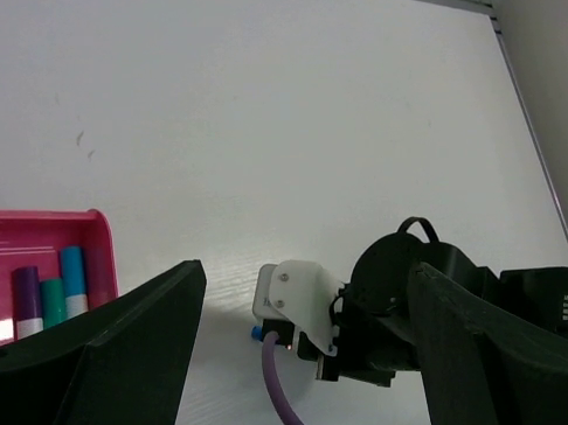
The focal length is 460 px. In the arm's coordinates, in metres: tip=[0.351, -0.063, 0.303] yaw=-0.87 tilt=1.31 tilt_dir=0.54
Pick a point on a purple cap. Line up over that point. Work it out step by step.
Purple cap: at (26, 283)
Where the gripper would land: (131, 351)
Offset right in the picture ≈ -0.081 m
Offset up in the picture ≈ 0.023 m
Picture right, in the arm's axes = (cos(yaw), sin(yaw)) = (cos(-0.87), sin(-0.87)) = (0.645, -0.764)
Picture up, in the arm's axes = (-sin(yaw), cos(yaw)) = (0.764, 0.645)
Move = offset right * picture right + offset up * picture up = -0.081 * (0.645, -0.764) + 0.023 * (0.764, 0.645) = (-0.035, 0.077) m
Target = tip + move = (0.351, -0.063) + (-0.035, 0.077) = (0.316, 0.014) m
Length of the move = sqrt((-0.035)^2 + 0.077^2) = 0.085 m
Lined up before the move (within 0.02 m)? 0.085 >= 0.02, so no
